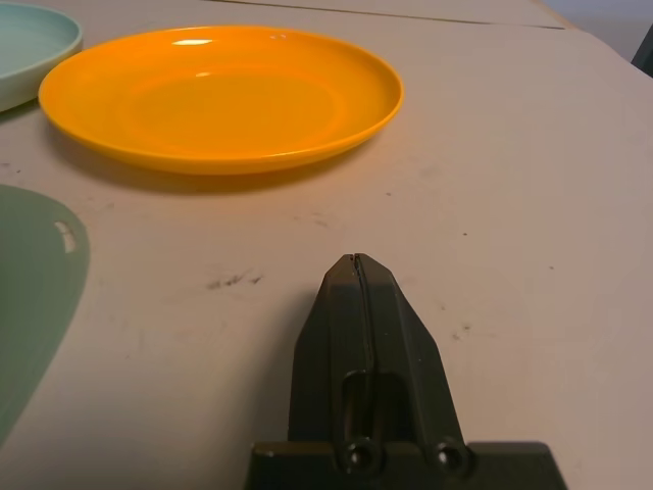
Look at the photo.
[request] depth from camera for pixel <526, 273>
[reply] around 15.2 cm
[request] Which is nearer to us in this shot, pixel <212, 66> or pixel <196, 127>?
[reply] pixel <196, 127>
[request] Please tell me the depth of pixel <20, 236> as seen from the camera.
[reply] around 14.7 cm
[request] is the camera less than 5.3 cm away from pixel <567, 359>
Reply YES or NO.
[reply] NO
